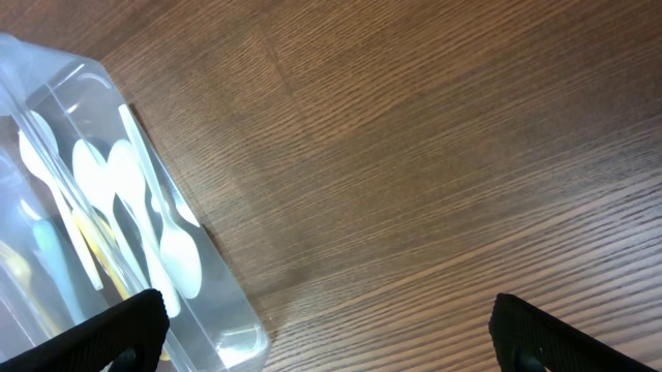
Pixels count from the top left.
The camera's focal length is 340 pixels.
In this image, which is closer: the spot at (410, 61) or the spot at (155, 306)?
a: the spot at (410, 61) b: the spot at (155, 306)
b

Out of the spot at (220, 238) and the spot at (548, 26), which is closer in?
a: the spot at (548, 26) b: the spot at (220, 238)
a

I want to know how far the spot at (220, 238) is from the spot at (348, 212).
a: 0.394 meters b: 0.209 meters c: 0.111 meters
c

